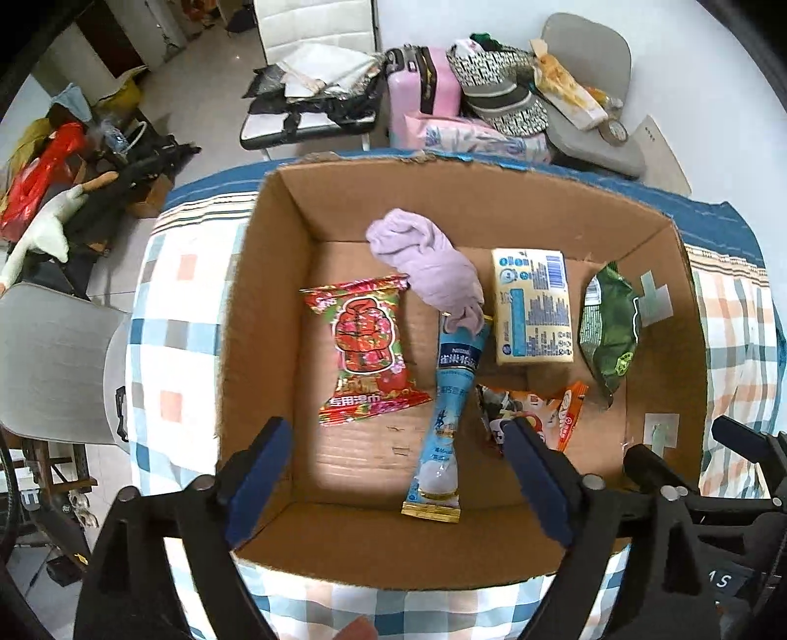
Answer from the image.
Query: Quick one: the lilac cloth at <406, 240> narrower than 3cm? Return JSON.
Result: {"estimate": false}
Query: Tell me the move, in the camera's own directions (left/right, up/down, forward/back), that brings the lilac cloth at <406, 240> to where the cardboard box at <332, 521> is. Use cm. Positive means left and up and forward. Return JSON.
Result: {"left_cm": 5.5, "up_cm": -21.0, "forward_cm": -2.5}
